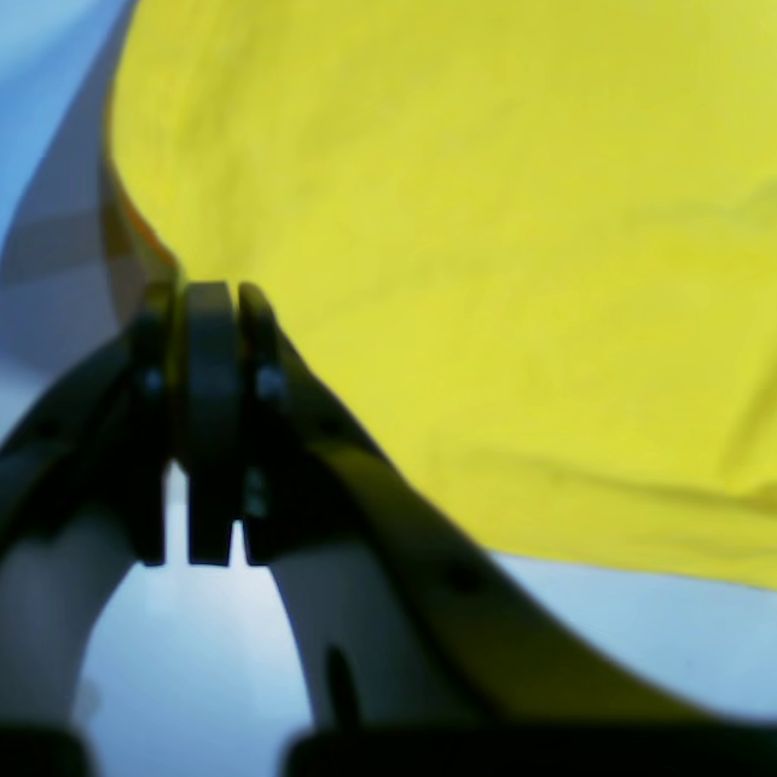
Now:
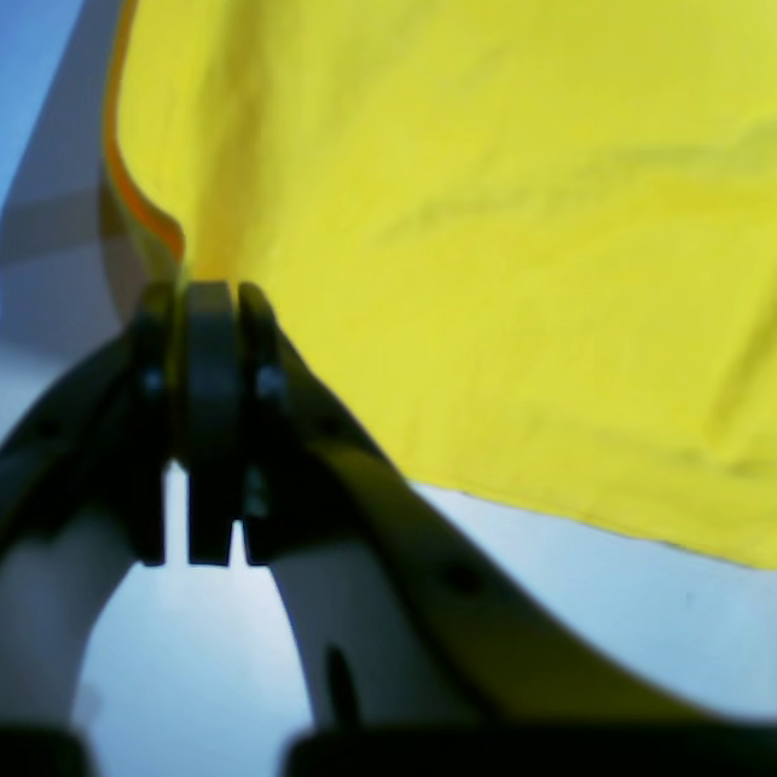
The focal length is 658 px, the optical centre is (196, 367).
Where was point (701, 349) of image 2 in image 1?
[712, 423]
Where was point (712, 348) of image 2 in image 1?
[723, 422]
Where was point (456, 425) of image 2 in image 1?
[470, 500]
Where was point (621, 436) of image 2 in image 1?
[633, 510]
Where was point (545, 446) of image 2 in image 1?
[558, 520]
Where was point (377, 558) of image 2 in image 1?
on the gripper
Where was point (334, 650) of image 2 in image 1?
on the gripper
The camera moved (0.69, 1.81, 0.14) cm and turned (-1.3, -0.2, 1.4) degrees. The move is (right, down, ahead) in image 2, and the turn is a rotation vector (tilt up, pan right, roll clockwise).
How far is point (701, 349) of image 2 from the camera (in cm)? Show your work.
Same point in image 1: (712, 423)
Lens distortion: small
Corrected for the turn = (712, 423) rotated by (1.3, 0.2, -1.4) degrees = (716, 395)
Shift in y = 395 − 349 = 46 px
Pixels from centre = 395 − 367 = 28 px
Depth = (focal length × move down − pixels from centre × move ahead) ÷ shift = (658 × 1.81 − 28 × 0.14) ÷ 46 = (1190.98 − 3.92) ÷ 46 = 1187.06 ÷ 46 = 25.8 cm
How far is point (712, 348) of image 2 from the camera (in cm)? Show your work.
Same point in image 1: (723, 422)
Lens distortion: small
Corrected for the turn = (723, 422) rotated by (1.3, 0.2, -1.4) degrees = (727, 394)
Shift in y = 394 − 348 = 46 px
Pixels from centre = 394 − 367 = 27 px
Depth = (focal length × move down − pixels from centre × move ahead) ÷ shift = (658 × 1.81 − 27 × 0.14) ÷ 46 = (1190.98 − 3.78) ÷ 46 = 1187.2 ÷ 46 = 25.8 cm
